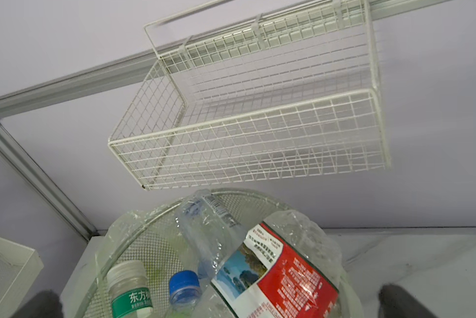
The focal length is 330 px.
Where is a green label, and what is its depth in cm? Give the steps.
Location: (130, 301)
Endpoints: (111, 310), (149, 295)
Size in the image = sqrt((149 - 111)^2 + (310 - 295)^2) = 41 px
Real size: about 3.9 cm
Depth = focal length * real size / size in the image = 330 * 3.9 / 41 = 31.4 cm
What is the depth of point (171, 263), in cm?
41.4
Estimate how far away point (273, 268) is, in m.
0.244
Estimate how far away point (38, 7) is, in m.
0.488
